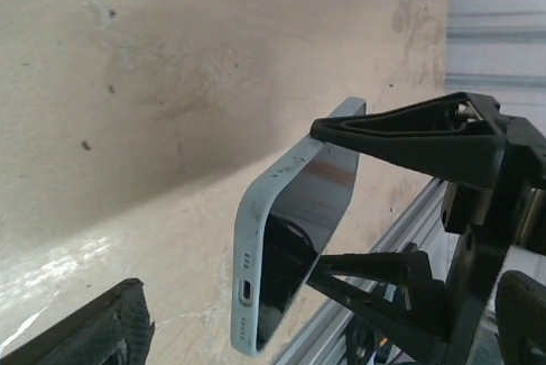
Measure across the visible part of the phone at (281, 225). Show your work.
Physical size ≈ 8.0 cm
Edge pixels: (231, 316), (328, 144)
Size in pixels = √((328 - 231)² + (316 - 144)²) = 197 px
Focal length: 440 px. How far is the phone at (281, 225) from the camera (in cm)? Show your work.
Distance = focal length × physical size / size in pixels = 440 × 8.0 / 197 = 17.9 cm
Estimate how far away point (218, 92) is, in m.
0.252
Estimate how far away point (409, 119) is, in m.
0.207
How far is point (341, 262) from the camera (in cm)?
23.6
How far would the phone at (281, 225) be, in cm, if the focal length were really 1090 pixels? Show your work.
Distance = focal length × physical size / size in pixels = 1090 × 8.0 / 197 = 44.3 cm
